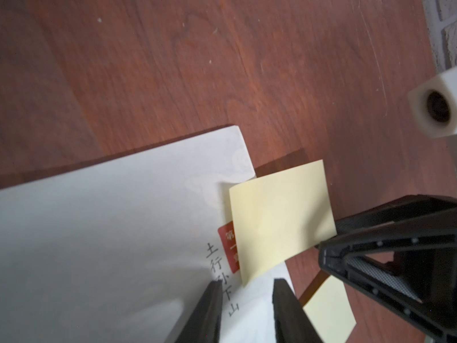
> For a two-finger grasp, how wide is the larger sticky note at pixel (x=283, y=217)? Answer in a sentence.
Edge to edge, the larger sticky note at pixel (x=283, y=217) spans 5.2cm.
